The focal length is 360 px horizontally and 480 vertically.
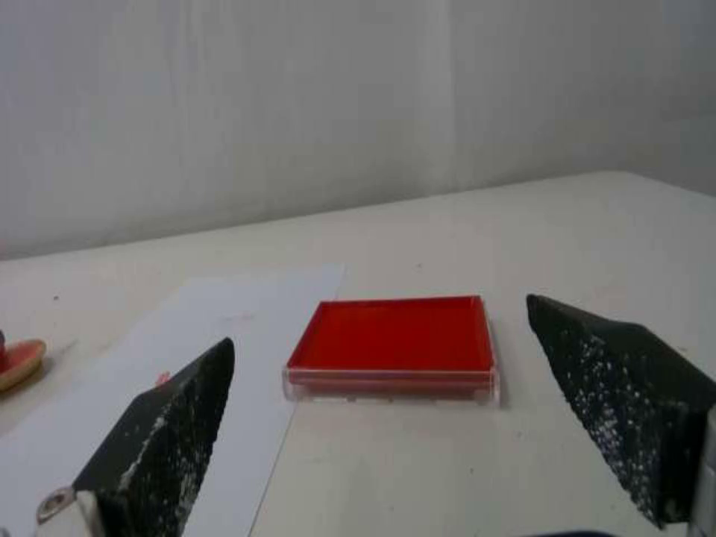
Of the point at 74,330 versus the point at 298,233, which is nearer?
the point at 74,330

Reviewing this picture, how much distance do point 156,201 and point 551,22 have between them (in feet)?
2.33

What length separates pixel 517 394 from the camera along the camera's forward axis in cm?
23.9

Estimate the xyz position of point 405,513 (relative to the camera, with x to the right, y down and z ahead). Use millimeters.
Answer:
(24, 93, 184)

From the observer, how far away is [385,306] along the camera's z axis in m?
0.34

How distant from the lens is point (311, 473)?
21.0 centimetres

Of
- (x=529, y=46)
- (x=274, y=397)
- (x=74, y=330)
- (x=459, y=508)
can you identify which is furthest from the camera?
(x=529, y=46)

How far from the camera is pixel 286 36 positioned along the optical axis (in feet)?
1.89

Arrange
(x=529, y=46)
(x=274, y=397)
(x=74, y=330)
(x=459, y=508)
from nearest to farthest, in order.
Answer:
(x=459, y=508) → (x=274, y=397) → (x=74, y=330) → (x=529, y=46)

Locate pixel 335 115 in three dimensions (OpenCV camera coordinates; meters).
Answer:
(-0.039, -0.196, 0.609)

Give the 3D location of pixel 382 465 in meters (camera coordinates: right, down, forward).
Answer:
(0.014, 0.084, 0.208)

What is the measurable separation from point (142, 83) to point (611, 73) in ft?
2.53

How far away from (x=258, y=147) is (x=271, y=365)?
1.343ft

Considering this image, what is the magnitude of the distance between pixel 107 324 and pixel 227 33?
0.38 meters

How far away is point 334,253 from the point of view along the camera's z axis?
480 millimetres

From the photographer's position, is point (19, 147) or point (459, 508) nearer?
point (459, 508)

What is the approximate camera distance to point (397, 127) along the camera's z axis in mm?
611

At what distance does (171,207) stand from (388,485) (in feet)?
2.02

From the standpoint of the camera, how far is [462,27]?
0.56m

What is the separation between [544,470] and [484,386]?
5.8 centimetres

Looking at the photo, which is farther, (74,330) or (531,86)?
(531,86)

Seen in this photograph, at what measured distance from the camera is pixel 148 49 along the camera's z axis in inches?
23.16

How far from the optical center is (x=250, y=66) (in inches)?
23.28
